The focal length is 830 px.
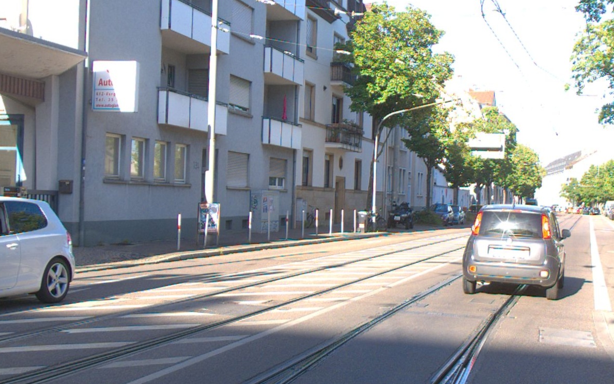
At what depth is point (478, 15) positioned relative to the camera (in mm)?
16883

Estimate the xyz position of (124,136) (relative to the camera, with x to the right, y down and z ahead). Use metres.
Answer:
(-5.41, -1.57, 25.06)

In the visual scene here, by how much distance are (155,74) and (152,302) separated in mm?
15687

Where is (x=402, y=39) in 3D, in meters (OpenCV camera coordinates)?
(4.68, -7.14, 40.75)

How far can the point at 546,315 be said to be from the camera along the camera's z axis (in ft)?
38.7

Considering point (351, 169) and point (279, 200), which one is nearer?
point (279, 200)

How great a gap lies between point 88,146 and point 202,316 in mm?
13595

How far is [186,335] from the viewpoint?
30.0 ft

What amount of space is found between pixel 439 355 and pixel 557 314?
4135 mm

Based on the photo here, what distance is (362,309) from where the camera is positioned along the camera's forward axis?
1173 cm

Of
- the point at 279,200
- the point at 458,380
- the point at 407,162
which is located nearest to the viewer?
the point at 458,380

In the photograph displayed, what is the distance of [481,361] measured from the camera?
8.17m

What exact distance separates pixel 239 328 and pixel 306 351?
4.62ft

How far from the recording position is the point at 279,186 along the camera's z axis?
37.4 metres

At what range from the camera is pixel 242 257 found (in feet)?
72.9

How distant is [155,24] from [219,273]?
1204 cm

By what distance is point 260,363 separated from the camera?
25.6ft

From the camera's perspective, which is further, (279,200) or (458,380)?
(279,200)

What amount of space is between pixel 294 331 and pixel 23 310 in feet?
12.3

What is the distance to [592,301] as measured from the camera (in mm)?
13654

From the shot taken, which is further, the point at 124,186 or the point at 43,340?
the point at 124,186

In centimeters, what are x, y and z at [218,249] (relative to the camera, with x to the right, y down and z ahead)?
(-254, 159, 2418)

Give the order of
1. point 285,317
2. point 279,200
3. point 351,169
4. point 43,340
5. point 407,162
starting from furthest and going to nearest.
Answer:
point 407,162 → point 351,169 → point 279,200 → point 285,317 → point 43,340
